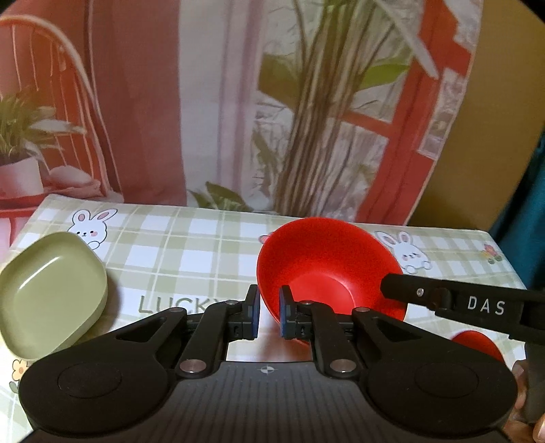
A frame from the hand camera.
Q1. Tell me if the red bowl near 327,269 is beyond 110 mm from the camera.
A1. Yes

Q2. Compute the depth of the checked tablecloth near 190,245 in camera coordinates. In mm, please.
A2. About 250 mm

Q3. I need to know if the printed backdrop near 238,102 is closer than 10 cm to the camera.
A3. No

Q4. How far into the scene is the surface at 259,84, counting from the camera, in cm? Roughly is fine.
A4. About 23 cm

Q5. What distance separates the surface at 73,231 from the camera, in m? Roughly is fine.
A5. About 0.23 m

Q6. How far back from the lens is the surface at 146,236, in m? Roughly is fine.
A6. About 0.25 m

